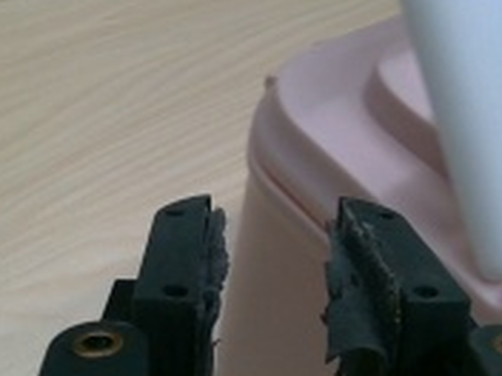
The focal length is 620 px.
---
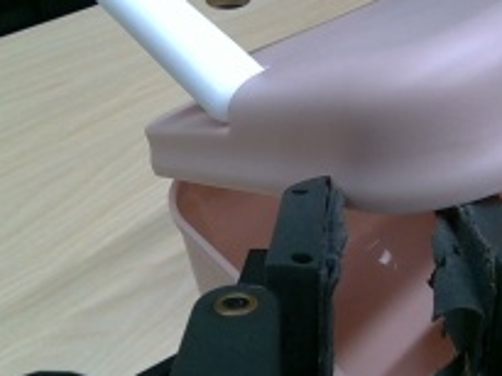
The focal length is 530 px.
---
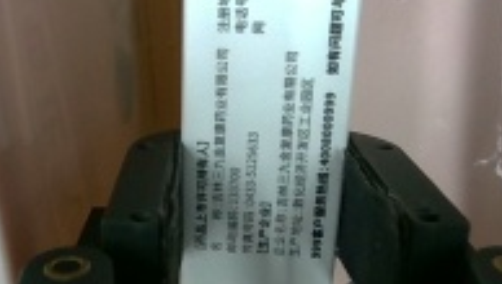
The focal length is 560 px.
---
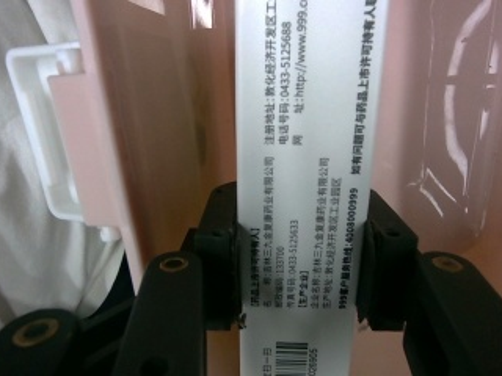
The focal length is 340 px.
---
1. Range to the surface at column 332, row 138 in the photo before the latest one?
9.1cm.
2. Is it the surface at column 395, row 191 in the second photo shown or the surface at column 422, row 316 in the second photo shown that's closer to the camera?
The surface at column 395, row 191 in the second photo shown.
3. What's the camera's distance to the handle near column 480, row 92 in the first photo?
12.6cm.
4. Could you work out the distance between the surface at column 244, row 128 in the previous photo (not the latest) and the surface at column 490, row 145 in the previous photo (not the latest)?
12.8cm.
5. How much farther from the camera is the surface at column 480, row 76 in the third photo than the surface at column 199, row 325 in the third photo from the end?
11.7cm.
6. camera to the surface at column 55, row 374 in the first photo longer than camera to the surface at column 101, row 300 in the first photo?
No.
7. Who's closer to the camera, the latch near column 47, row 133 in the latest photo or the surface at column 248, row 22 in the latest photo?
The surface at column 248, row 22 in the latest photo.
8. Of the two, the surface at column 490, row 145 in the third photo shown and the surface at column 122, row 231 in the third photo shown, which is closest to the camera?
The surface at column 122, row 231 in the third photo shown.
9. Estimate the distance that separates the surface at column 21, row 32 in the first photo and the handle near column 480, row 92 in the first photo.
34.9cm.
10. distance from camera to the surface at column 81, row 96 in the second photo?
48.4cm.
